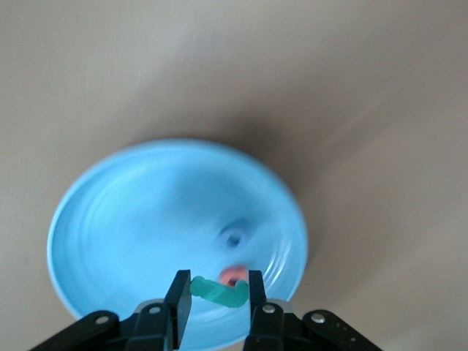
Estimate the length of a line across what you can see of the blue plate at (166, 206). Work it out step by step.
Actual size: about 18.7 cm
Edge pixels: (48, 240), (300, 211)
Size in the image = sqrt((300 - 48)^2 + (240 - 211)^2) = 254 px
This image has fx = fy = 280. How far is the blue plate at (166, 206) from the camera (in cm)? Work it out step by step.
Distance = focal length * actual size / size in the image = 280 * 18.7 / 254 = 20.6 cm
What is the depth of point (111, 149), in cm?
20.7
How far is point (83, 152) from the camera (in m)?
0.206
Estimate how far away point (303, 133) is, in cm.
21.9
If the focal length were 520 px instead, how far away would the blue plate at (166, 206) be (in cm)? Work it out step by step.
Distance = focal length * actual size / size in the image = 520 * 18.7 / 254 = 38.3 cm
